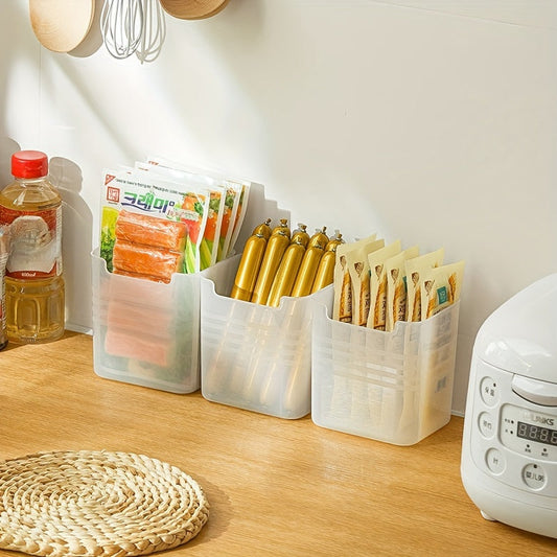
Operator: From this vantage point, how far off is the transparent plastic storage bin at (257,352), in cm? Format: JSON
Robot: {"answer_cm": 180.5}
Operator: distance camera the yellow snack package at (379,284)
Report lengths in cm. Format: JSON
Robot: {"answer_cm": 173.6}
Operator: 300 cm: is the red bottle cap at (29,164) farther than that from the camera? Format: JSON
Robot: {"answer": false}
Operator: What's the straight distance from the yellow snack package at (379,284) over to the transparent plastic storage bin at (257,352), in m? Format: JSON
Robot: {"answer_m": 0.155}
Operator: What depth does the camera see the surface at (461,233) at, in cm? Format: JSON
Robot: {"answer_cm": 177.9}
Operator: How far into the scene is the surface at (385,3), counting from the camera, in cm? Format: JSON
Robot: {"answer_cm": 174.8}
